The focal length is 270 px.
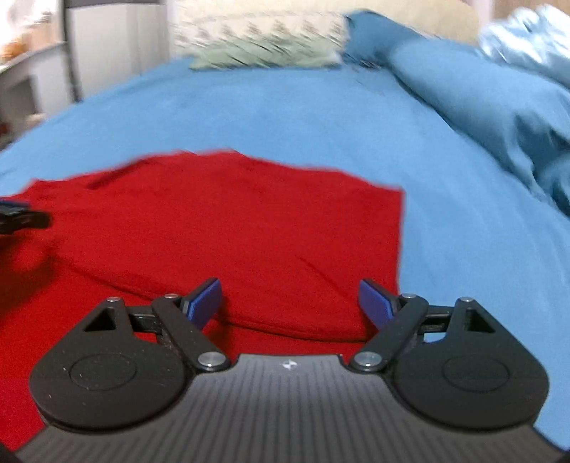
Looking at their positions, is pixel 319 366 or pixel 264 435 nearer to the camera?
pixel 264 435

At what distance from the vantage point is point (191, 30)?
1197mm

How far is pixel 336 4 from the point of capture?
3.514ft

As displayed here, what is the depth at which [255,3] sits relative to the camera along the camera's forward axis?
1103 mm

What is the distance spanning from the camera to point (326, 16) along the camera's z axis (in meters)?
1.12

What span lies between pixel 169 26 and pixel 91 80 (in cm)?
64.7

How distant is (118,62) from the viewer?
1.06 meters

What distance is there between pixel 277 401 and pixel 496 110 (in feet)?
1.69

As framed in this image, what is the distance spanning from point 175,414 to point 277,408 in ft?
0.07

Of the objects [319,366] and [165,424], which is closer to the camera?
[165,424]

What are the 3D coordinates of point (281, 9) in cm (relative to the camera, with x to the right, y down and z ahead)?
(-4.7, -125.2, 111.9)

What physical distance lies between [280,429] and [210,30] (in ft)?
5.76

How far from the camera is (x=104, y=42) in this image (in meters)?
0.89

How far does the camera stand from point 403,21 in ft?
3.48

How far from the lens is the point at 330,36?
3.884ft

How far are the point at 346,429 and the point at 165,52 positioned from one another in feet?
6.59

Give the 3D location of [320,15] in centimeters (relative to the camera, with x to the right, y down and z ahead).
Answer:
(17.5, -120.3, 112.1)

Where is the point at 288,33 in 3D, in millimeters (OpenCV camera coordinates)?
(-6, -1111, 1196)

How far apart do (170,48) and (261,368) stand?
6.052 feet

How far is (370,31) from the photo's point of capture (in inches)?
41.79
